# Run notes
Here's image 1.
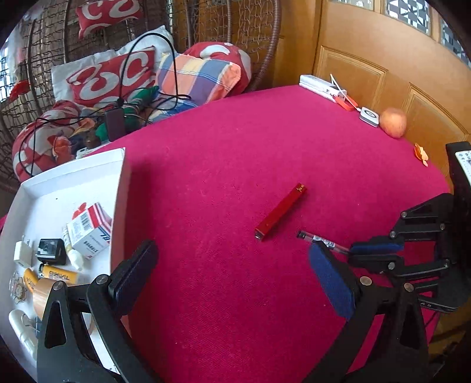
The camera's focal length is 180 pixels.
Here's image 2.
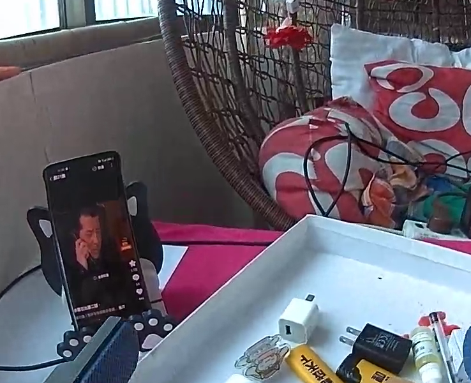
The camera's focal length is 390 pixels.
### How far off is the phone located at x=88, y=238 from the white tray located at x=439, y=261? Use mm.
About 332 millimetres.

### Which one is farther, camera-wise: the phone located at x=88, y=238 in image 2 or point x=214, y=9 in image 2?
Point x=214, y=9 in image 2.

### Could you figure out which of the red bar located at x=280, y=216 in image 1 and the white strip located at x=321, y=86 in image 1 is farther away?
The white strip.

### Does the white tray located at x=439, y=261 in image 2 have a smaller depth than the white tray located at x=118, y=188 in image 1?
No.

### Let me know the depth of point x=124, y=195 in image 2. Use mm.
About 340 millimetres.

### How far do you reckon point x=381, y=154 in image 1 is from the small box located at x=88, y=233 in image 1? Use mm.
About 474 millimetres.

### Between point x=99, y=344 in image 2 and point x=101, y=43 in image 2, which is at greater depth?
Point x=101, y=43 in image 2.

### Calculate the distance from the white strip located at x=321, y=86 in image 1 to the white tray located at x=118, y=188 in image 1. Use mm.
About 563 millimetres.

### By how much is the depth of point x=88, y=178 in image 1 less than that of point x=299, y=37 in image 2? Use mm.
419 millimetres.

